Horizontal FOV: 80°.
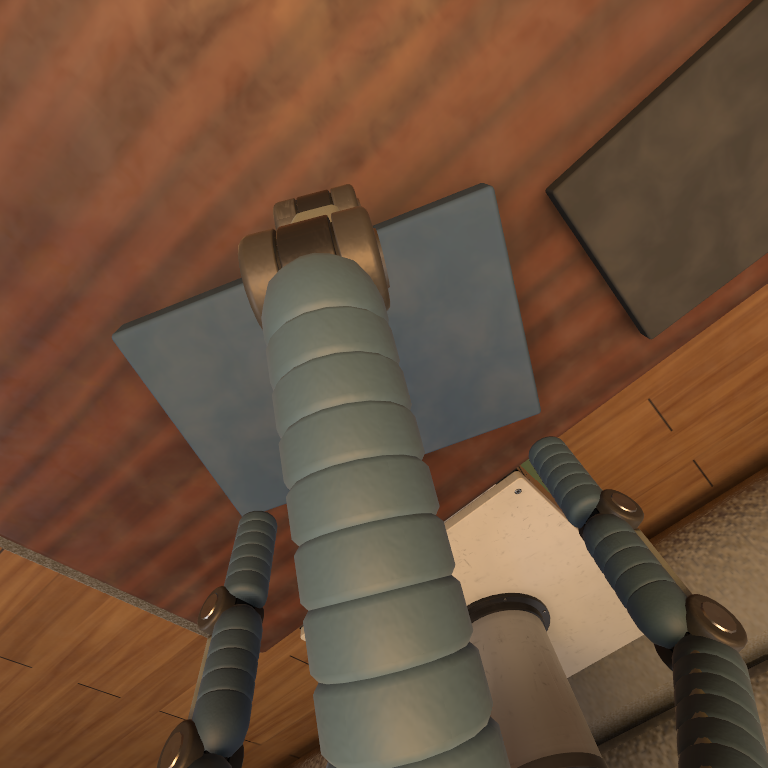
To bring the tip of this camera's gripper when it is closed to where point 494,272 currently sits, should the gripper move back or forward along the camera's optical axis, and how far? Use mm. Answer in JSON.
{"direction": "forward", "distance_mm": 196}

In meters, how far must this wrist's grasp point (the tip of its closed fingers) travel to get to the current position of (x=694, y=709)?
0.118

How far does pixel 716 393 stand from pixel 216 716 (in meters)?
1.229

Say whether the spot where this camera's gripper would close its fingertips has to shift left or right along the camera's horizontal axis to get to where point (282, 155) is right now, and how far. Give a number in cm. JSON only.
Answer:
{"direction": "left", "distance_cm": 7.4}

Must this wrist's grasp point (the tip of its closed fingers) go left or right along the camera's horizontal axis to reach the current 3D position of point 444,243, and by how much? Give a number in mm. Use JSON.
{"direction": "right", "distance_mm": 48}

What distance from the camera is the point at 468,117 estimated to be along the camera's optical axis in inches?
13.36

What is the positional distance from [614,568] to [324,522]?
12.7 cm

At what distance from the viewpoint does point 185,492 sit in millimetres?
476

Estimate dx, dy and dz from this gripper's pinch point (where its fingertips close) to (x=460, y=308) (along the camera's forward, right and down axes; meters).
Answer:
(0.207, 0.065, -0.076)

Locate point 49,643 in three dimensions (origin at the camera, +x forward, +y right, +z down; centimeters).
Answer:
(119.7, -87.5, 67.9)

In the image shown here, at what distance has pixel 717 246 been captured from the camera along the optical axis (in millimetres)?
392

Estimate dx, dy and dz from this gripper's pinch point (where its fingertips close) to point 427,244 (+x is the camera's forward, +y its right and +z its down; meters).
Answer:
(0.179, 0.034, -0.121)

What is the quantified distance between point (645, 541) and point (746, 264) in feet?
1.254

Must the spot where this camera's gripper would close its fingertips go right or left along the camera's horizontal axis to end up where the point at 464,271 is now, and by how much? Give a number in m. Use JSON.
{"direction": "right", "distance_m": 0.065}

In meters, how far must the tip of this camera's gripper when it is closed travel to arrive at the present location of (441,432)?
0.275

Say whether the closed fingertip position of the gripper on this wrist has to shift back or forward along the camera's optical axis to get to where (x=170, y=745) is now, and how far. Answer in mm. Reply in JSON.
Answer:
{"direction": "back", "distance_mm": 53}

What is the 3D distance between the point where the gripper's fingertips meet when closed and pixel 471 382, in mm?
257

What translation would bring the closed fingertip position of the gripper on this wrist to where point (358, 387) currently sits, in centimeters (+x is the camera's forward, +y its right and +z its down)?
(-12.8, -0.2, -1.2)

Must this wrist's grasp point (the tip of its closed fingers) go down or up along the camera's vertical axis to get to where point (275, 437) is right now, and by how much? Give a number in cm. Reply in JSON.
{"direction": "down", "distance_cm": 3.7}

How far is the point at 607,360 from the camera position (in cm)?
45.7
